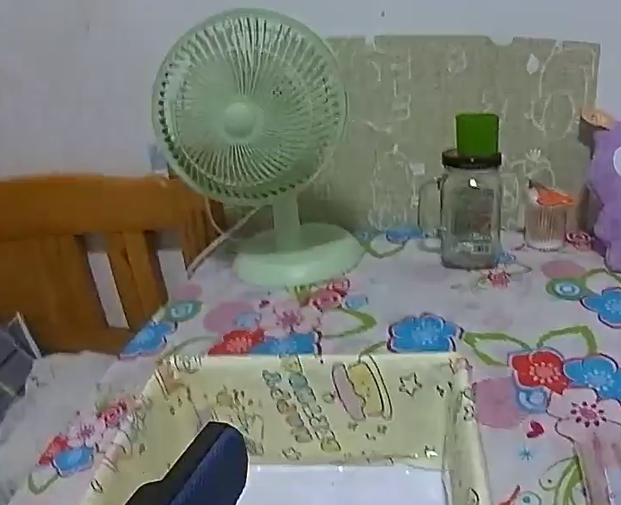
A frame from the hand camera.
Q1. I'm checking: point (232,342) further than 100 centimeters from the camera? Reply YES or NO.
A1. NO

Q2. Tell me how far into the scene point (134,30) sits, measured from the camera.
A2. 74.3 centimeters from the camera.

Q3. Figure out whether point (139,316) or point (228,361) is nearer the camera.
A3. Point (228,361) is closer to the camera.

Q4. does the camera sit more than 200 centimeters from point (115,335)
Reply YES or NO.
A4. NO

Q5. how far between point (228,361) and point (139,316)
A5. About 64.6 centimeters apart.

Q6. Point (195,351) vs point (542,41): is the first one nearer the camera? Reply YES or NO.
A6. YES

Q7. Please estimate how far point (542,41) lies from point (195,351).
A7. Around 58.2 centimeters, point to point.

